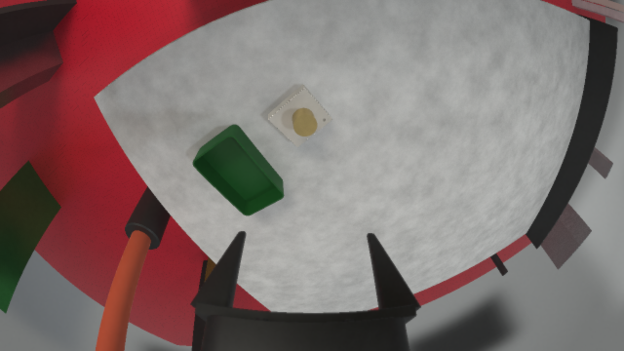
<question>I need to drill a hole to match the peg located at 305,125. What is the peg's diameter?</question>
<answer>about 1.2 inches</answer>
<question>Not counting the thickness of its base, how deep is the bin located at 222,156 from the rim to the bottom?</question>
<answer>about 1.3 inches</answer>
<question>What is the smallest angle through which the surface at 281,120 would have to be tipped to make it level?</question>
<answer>about 0 deg</answer>
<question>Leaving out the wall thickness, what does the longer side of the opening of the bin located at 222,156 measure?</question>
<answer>about 5.0 inches</answer>
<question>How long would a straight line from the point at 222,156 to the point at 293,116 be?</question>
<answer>about 5.2 inches</answer>
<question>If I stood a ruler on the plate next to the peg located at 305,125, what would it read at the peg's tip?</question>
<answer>about 1.0 inches</answer>
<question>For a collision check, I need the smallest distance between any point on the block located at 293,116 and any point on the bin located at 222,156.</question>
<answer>about 1.8 inches</answer>
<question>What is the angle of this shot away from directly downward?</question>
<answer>about 37 deg</answer>
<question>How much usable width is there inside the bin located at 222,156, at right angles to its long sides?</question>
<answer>about 3.0 inches</answer>
